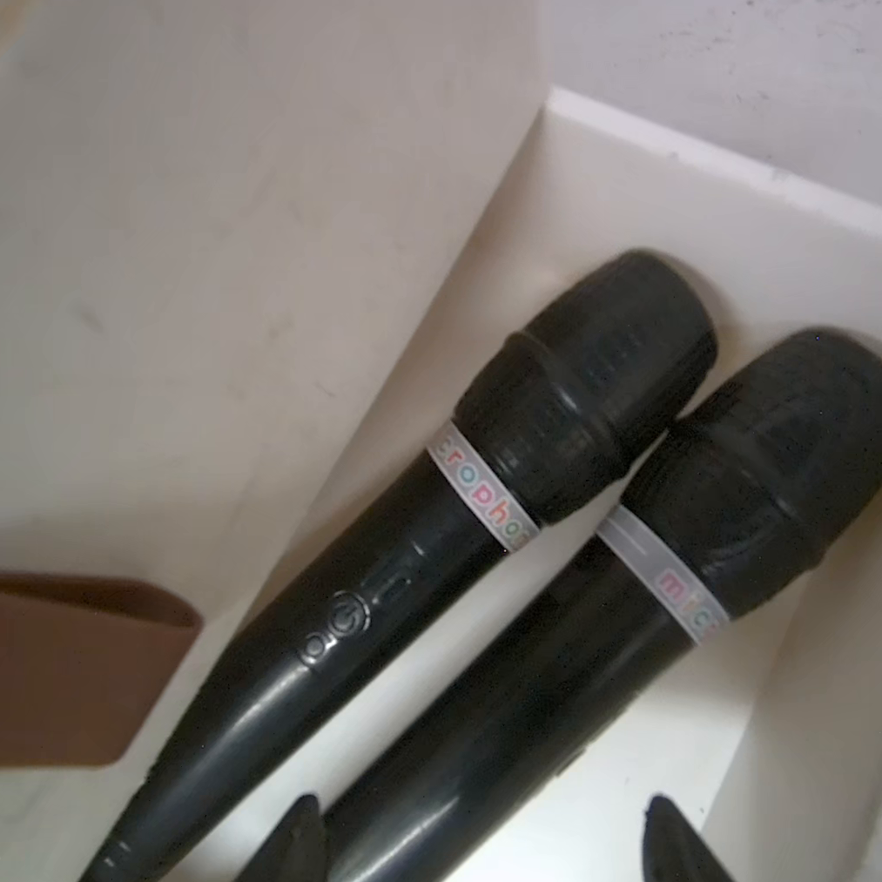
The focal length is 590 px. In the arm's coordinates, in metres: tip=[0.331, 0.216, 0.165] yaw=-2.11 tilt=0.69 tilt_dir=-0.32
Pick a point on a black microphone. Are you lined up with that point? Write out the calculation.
Black microphone: at (584, 386)
Spot straight below the gripper: (514, 766)
Error right in the image ≈ 0.019 m
Error up in the image ≈ 0.083 m
Image right, in the arm's axes = (cos(yaw), sin(yaw)) = (cos(-2.11), sin(-2.11)) = (-0.513, -0.858)
Image up, in the arm's axes = (-sin(yaw), cos(yaw)) = (0.858, -0.513)
Move = error right × image right + error up × image up = 0.019 × (-0.513, -0.858) + 0.083 × (0.858, -0.513) = (0.061, -0.059) m
Target = tip + move = (0.331, 0.216) + (0.061, -0.059) = (0.392, 0.157) m
Length of the move = √(0.061² + (-0.059)²) = 0.085 m
Lined up (within 0.02 m)? 0.085 ≥ 0.02, so no
